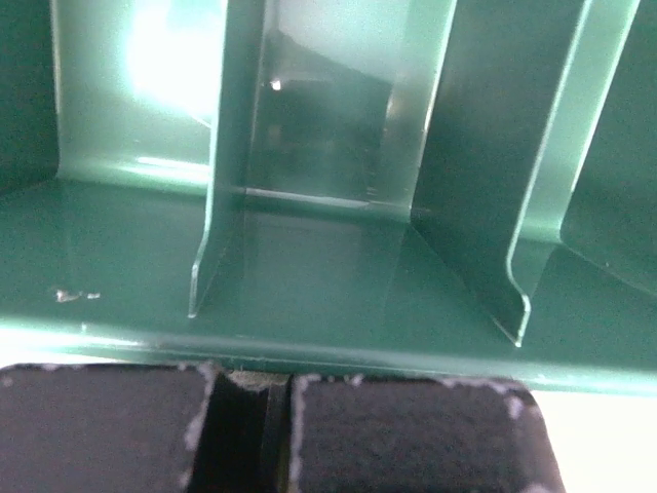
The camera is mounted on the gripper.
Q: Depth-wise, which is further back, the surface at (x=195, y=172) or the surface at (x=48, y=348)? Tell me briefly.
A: The surface at (x=195, y=172) is further.
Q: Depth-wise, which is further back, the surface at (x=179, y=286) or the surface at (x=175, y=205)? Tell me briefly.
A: The surface at (x=175, y=205) is further.
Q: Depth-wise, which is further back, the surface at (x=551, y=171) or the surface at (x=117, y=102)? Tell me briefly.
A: The surface at (x=551, y=171) is further.
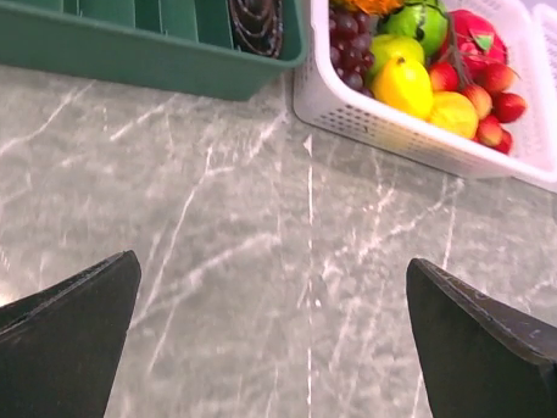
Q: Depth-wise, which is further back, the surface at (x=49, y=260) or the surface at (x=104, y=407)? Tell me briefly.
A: The surface at (x=49, y=260) is further.
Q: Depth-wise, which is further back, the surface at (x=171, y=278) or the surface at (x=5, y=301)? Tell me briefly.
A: The surface at (x=171, y=278) is further.
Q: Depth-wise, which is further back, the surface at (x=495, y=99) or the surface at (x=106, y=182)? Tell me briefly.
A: The surface at (x=495, y=99) is further.
